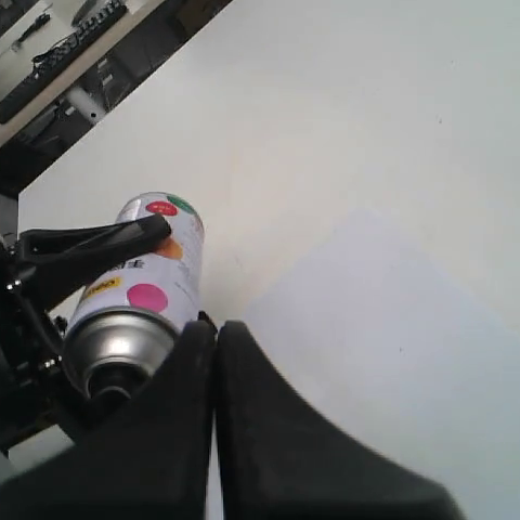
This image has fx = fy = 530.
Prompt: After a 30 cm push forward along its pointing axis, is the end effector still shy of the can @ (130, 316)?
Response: nope

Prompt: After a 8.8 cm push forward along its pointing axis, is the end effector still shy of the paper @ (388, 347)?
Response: yep

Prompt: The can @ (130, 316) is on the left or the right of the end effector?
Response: left

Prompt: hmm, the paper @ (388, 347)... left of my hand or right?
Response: right

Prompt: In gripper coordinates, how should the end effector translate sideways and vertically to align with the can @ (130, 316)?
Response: 3.5 cm left, then 4.2 cm down

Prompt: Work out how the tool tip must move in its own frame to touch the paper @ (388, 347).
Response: 11.0 cm right, then 10.3 cm down, then 18.1 cm forward

